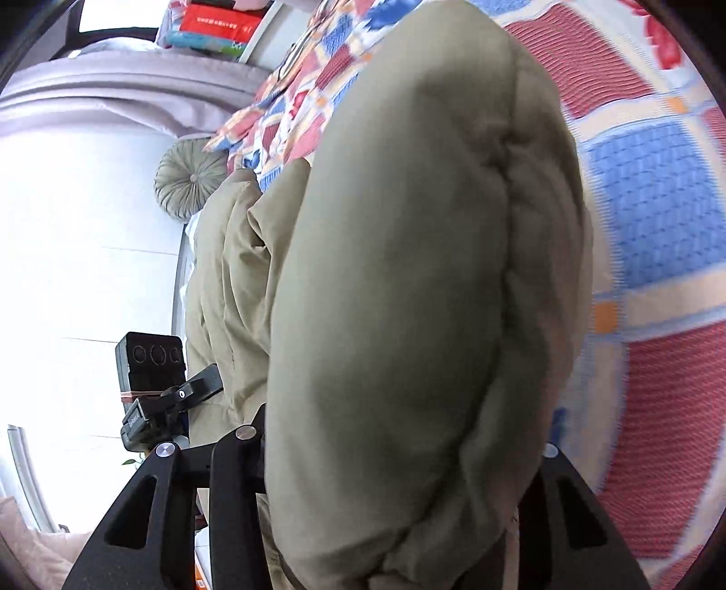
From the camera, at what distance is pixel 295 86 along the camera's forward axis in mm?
492

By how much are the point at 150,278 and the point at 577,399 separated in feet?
4.036

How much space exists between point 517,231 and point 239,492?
0.289 ft

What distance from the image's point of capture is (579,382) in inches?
4.66

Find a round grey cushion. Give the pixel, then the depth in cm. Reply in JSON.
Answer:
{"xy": [190, 181], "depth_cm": 90.1}

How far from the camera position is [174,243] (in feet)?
3.131

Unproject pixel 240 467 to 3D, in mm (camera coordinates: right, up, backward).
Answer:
(-33, -45, -66)

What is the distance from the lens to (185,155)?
841 millimetres

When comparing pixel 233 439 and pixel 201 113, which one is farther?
pixel 201 113

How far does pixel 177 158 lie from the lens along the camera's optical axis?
2.733 feet

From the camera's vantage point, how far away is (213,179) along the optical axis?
909mm

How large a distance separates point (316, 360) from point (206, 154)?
1175 mm

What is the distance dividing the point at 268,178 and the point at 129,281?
763mm

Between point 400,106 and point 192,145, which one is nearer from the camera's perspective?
point 400,106

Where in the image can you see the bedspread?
(657,218)

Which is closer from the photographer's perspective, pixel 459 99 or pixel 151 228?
pixel 459 99

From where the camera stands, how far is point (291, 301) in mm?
64

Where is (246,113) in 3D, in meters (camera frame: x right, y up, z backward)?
(-0.340, 0.611, -0.659)

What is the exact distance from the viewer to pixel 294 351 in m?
0.060
